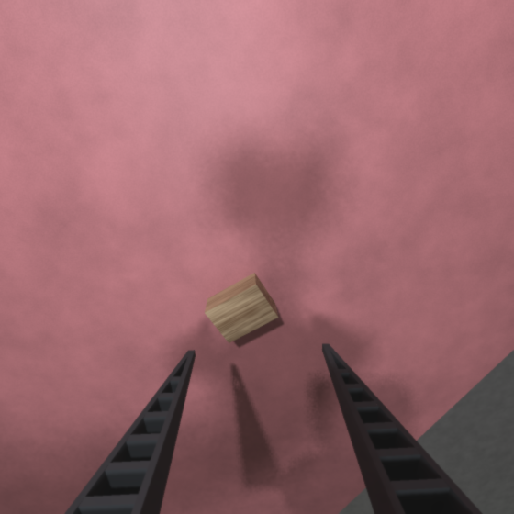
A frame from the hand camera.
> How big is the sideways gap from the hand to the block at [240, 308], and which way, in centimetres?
Left: 1.2 centimetres
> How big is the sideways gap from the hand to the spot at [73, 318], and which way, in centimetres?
Left: 14.7 centimetres
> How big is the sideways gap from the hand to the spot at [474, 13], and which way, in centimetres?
Right: 12.7 centimetres
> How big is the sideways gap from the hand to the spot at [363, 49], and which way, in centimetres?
Right: 6.4 centimetres
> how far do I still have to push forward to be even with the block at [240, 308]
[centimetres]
About 4.3 centimetres
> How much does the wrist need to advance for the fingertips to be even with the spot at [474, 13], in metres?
About 0.064 metres
